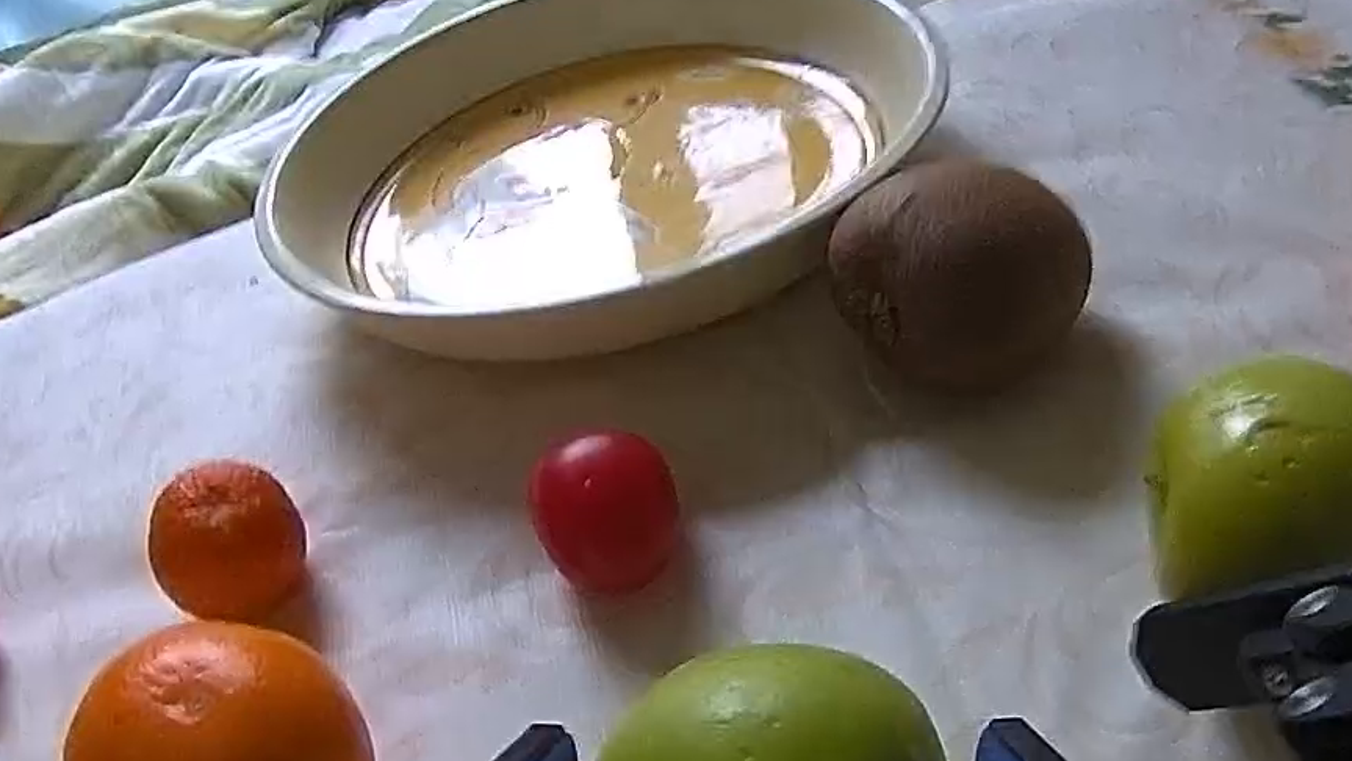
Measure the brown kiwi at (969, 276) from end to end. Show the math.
Actual size ≈ 5.0 cm
Opposite edges: (884, 180), (1042, 359)
Size in pixels = √((1042 − 884)² + (359 − 180)²) = 239 px
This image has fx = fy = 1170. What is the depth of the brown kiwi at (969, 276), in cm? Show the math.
Distance = focal length × actual size ÷ size in pixels = 1170 × 5.0 ÷ 239 = 24.5 cm
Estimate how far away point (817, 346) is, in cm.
26.6
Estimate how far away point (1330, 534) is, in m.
0.160
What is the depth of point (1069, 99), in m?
0.333
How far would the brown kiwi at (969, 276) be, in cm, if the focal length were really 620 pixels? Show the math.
Distance = focal length × actual size ÷ size in pixels = 620 × 5.0 ÷ 239 = 13.0 cm
